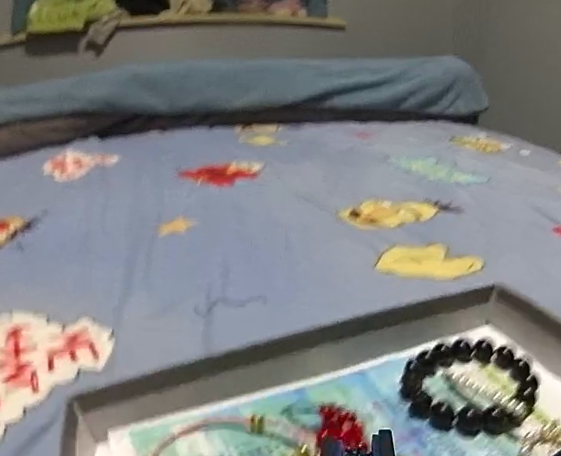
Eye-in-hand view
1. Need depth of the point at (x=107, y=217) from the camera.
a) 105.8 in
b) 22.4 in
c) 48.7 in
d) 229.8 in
b) 22.4 in
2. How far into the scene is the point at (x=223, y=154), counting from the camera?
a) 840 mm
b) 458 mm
a) 840 mm
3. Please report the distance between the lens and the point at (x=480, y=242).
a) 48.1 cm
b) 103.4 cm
a) 48.1 cm
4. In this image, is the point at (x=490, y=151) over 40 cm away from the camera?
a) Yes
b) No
a) Yes
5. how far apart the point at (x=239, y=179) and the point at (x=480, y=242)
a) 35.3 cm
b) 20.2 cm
a) 35.3 cm
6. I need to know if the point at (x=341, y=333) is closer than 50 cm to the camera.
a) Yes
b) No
a) Yes
